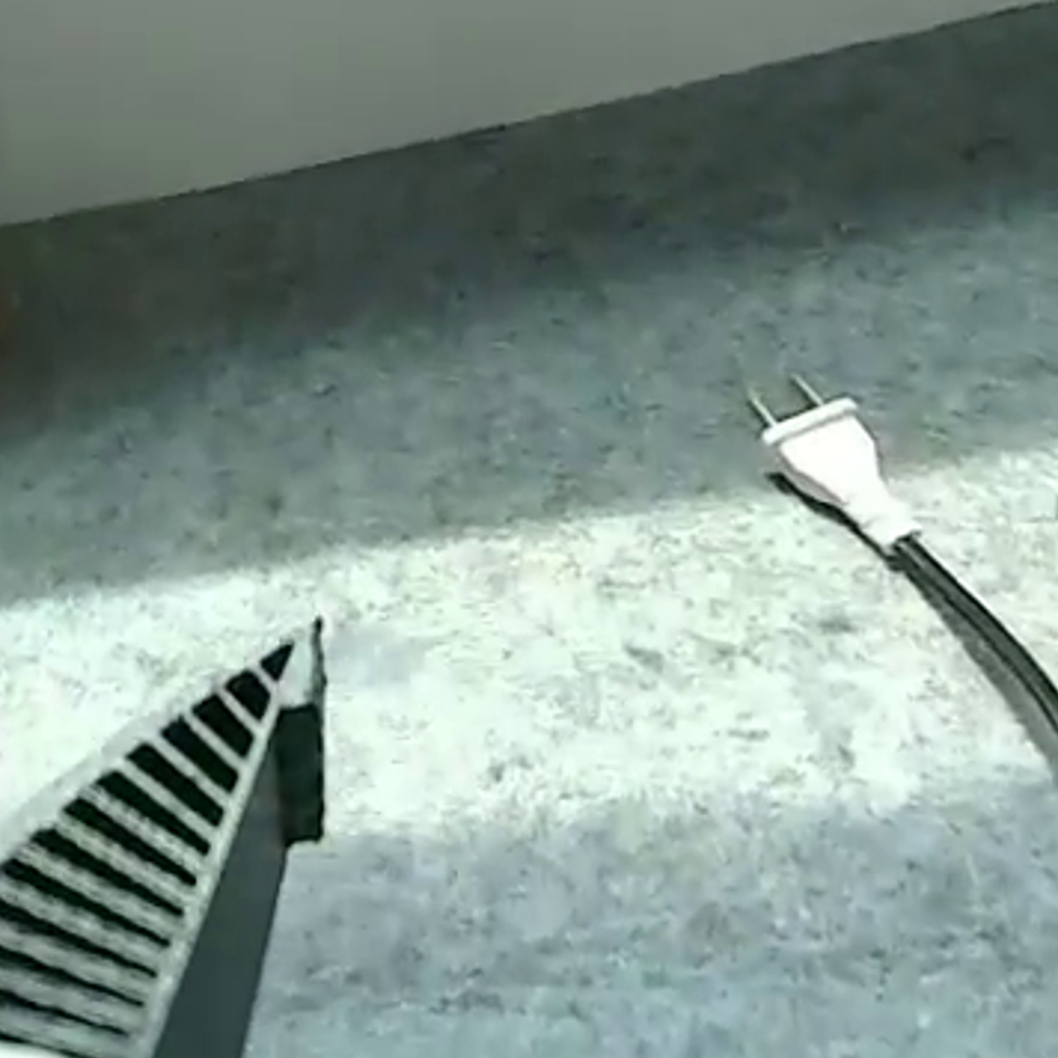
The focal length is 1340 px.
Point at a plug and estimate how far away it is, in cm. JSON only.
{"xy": [818, 447], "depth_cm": 30.4}
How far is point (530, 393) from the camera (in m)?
0.353
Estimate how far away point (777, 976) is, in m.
0.235
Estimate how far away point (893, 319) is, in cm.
34.2
